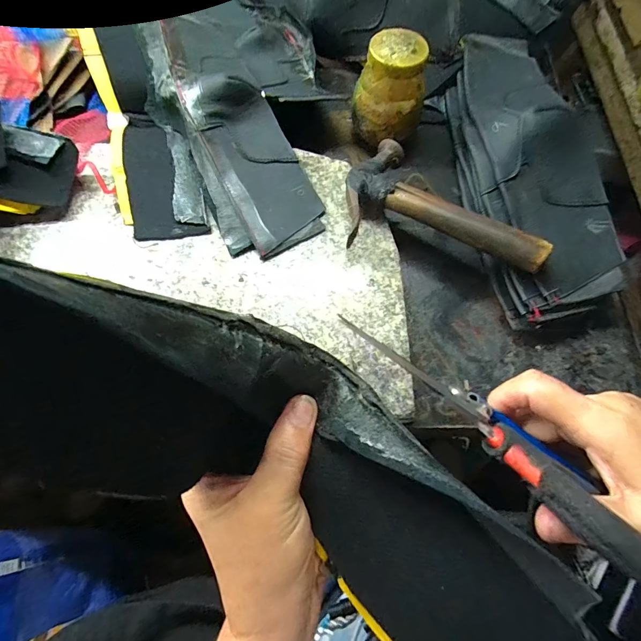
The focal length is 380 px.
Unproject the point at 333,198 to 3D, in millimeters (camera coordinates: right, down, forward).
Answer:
(12, -119, 366)

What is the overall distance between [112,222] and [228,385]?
0.276 metres

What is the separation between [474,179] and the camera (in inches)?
14.30

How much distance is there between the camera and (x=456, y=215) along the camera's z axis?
317 millimetres

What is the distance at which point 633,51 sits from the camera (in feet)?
3.001

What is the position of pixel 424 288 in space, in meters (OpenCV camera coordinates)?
(0.097, -0.030, 0.351)

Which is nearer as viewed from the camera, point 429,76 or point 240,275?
point 240,275

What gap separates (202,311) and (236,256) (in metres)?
0.202

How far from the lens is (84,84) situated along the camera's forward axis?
41.5cm

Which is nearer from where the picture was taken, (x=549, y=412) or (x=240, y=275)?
(x=549, y=412)

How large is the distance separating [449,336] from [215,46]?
0.400 metres

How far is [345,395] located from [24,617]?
0.382 metres

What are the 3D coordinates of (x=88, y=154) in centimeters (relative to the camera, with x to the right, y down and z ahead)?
(-23.4, -16.8, 38.0)

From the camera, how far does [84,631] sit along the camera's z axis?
0.304m

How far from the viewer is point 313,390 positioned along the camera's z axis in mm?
193

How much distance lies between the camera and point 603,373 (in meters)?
0.323

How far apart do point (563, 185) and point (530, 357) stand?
0.510ft

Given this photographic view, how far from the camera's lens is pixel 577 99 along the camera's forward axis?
115.1 centimetres

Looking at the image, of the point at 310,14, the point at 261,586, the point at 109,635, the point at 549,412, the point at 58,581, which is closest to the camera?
the point at 261,586

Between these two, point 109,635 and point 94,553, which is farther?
point 94,553

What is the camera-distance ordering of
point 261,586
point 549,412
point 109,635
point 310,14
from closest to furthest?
point 261,586
point 549,412
point 109,635
point 310,14

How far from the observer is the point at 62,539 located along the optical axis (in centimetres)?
38.9

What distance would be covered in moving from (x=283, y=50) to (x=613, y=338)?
1.534 feet
